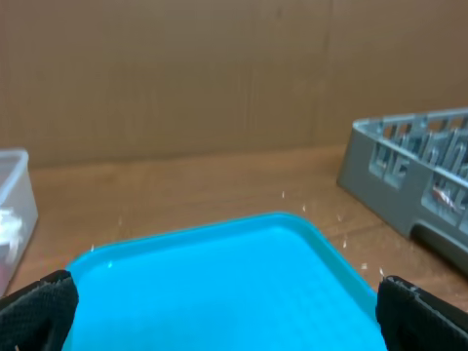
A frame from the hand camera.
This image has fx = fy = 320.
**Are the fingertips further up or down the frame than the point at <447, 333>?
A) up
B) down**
A

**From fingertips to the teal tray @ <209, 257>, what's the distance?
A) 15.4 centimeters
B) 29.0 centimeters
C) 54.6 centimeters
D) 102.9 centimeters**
B

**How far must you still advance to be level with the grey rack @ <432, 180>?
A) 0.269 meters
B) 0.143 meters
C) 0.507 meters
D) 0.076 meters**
A

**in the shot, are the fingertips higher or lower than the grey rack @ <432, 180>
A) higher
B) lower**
B

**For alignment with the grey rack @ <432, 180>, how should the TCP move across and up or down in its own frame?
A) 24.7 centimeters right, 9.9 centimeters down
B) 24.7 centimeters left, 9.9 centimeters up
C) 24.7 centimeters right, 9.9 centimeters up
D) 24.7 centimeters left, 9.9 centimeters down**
A

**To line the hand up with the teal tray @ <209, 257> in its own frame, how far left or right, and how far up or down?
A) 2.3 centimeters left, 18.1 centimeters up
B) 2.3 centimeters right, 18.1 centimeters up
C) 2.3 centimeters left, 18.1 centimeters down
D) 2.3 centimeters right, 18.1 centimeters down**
C

